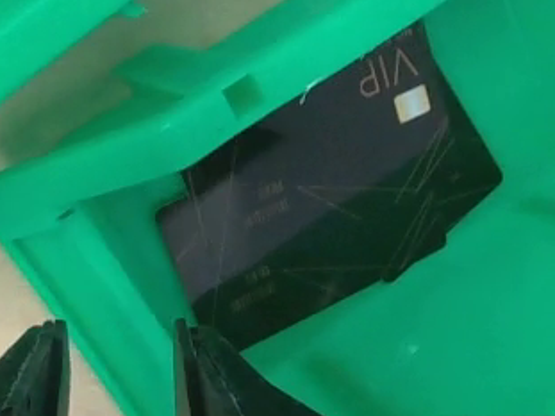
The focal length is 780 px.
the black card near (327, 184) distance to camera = 24.2 cm
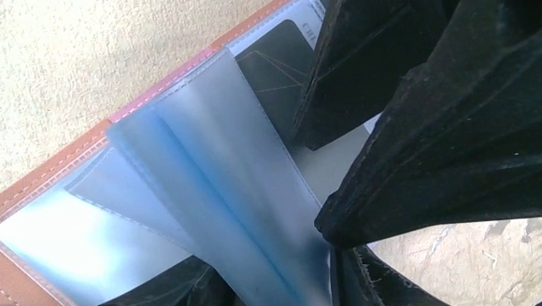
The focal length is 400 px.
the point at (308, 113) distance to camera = 12.9 cm
